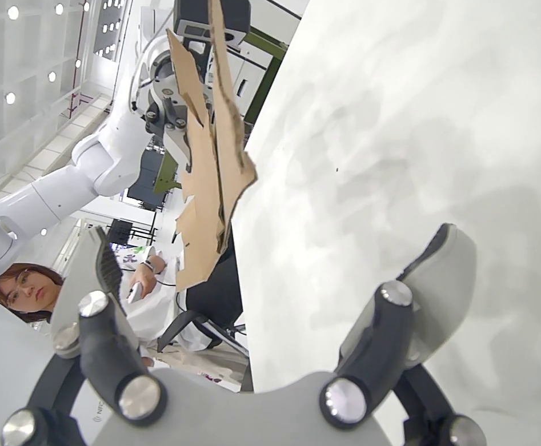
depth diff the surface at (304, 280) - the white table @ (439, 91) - 12.9 cm.
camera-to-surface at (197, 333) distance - 91.3 cm.
